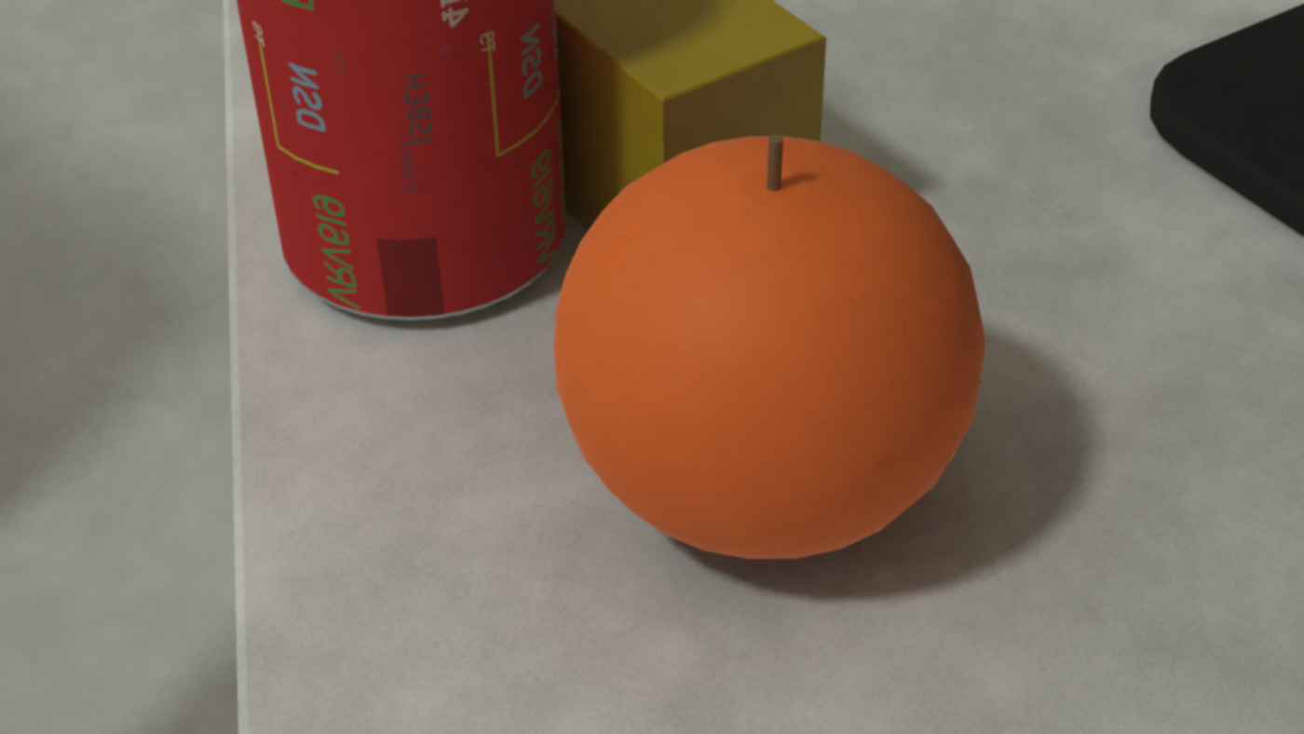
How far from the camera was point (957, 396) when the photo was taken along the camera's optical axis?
325 mm

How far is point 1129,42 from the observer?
494 mm

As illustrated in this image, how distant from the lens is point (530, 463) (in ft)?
1.24

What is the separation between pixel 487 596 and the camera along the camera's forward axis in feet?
1.15

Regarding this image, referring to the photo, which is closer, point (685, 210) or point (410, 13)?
point (685, 210)

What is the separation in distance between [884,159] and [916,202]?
0.12 m

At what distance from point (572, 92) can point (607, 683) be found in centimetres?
14.2

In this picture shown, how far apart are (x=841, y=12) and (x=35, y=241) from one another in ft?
3.54

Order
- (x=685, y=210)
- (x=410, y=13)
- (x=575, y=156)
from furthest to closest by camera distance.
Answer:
(x=575, y=156)
(x=410, y=13)
(x=685, y=210)

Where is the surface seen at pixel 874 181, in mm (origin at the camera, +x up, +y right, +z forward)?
(33, 40, 329)

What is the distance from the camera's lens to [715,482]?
316 mm

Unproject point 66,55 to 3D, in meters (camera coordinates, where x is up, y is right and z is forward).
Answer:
(0.278, -0.523, 1.649)

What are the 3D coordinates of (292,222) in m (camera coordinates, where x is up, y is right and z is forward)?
(0.032, -0.078, 0.401)

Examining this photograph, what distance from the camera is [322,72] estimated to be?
36.5 centimetres

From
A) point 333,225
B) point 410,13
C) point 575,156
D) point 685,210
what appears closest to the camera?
point 685,210

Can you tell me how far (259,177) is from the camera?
1.484 ft

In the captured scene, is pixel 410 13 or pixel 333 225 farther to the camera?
pixel 333 225

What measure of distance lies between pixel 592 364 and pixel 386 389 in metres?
0.09

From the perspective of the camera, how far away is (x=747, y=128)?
0.40m

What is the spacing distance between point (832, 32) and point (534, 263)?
13.4 centimetres

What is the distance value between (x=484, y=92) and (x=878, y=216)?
9.5cm

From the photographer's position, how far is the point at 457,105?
1.219 feet
